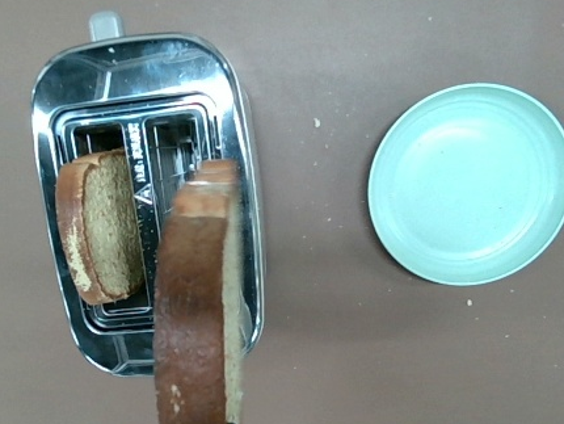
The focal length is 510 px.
Along the camera's depth axis, the plate seen at (471, 180) relative to the toaster is farther.
The plate seen at (471, 180), when compared with the toaster in the photo, sits on the right.
Compared with the plate seen at (471, 180), the bread slice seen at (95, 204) is, in distance from the camera, closer.
If the robot picked up the plate seen at (471, 180), it would carry it to the bread slice by moving it to the left in the frame.
